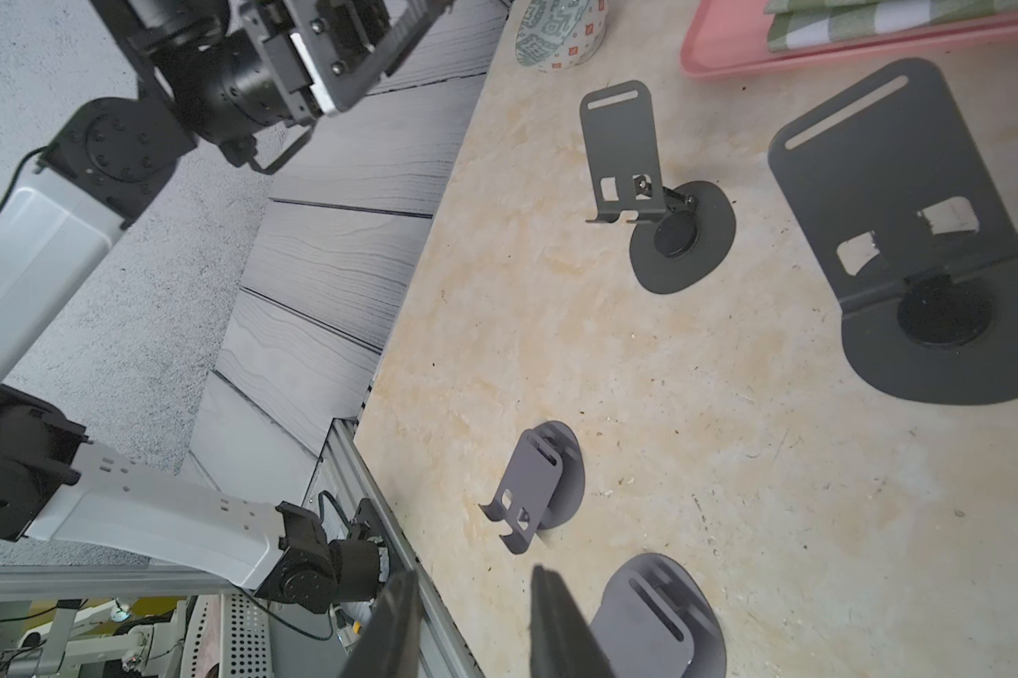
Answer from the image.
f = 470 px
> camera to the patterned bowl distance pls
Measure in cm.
Approximately 46.7 cm.
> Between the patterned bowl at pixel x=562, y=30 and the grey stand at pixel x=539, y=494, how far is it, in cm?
Approximately 41.4 cm.
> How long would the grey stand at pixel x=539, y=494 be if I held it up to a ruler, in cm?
Approximately 10.1 cm.
